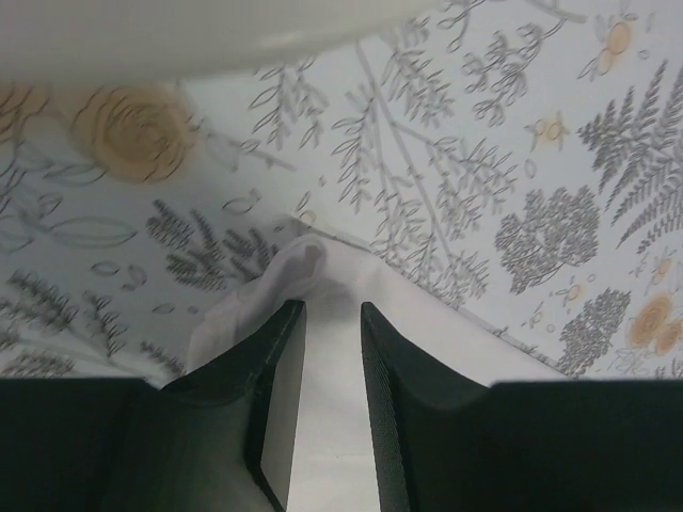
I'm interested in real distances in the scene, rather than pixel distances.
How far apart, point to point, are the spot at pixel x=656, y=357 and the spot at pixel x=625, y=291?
About 97 mm.

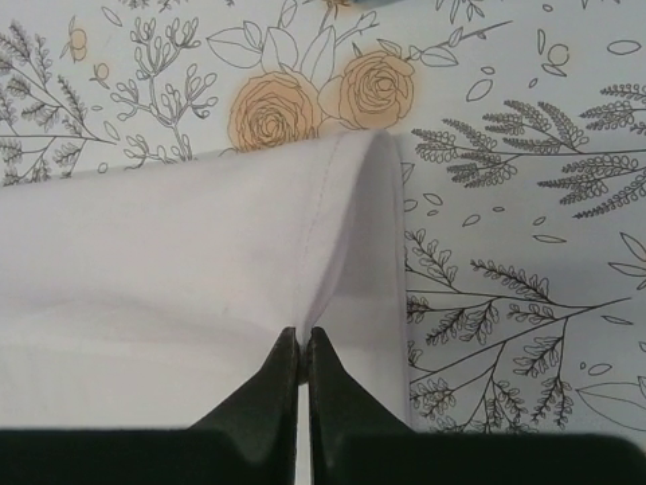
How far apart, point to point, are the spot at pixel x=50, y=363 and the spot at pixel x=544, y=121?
About 251 mm.

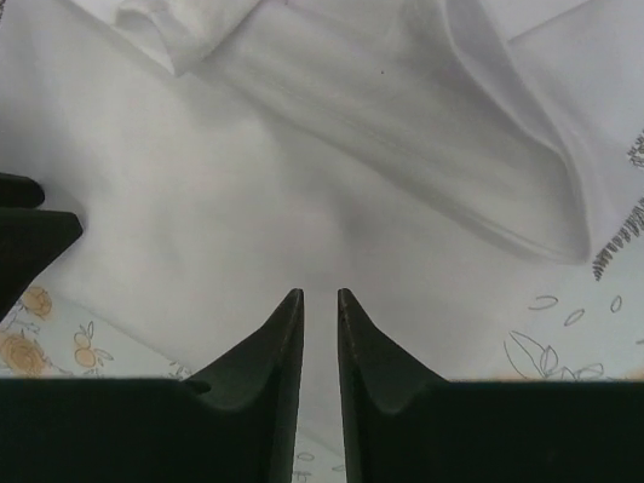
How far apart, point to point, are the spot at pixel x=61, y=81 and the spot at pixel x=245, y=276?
About 116 mm.

